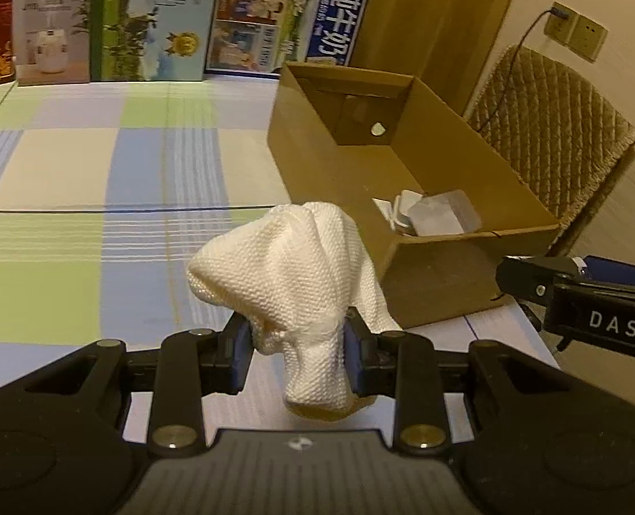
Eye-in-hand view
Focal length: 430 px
Prompt: how far between point <214, 105> and point <539, 58>
A: 75cm B: 51cm
Response: A

Prompt: If you stretched a string from point <298, 344> straight to point <250, 423>, how long would it be?
A: 12cm B: 21cm
Response: B

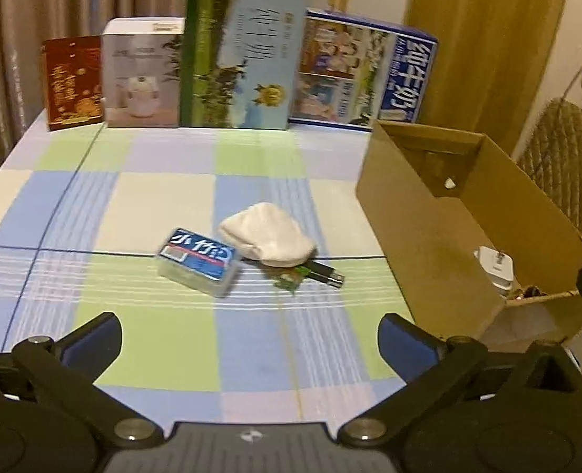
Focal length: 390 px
Prompt: how far between point <35, 411> and point <129, 367>
A: 31cm B: 18cm
Response: A

Prompt: If you stretched a string from point <552, 70> straight to point <56, 63>, how long would it be?
A: 121cm B: 67cm
Response: A

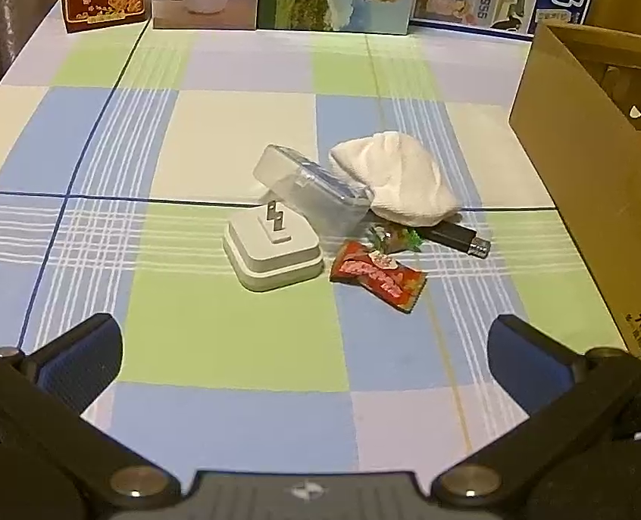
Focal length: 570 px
Prompt: how far between point <492, 304> and point <60, 456>
A: 19cm B: 39cm C: 82cm
Response: B

Prompt: If you stretched a string from point <226, 119> straight to point <638, 281>, how long would it be?
A: 78cm B: 41cm
Response: B

